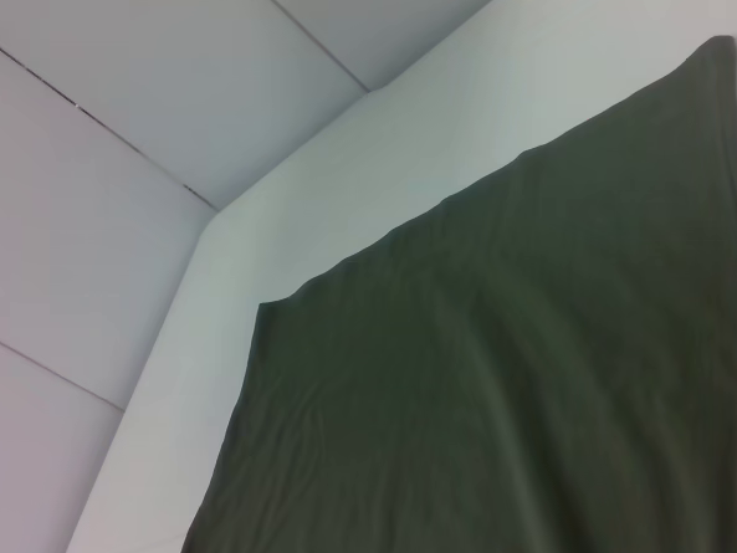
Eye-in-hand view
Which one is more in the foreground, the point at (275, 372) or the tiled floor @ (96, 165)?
the point at (275, 372)

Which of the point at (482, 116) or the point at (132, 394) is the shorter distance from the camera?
the point at (482, 116)

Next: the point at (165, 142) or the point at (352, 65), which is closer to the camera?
the point at (352, 65)

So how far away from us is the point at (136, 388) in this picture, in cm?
103.4 cm

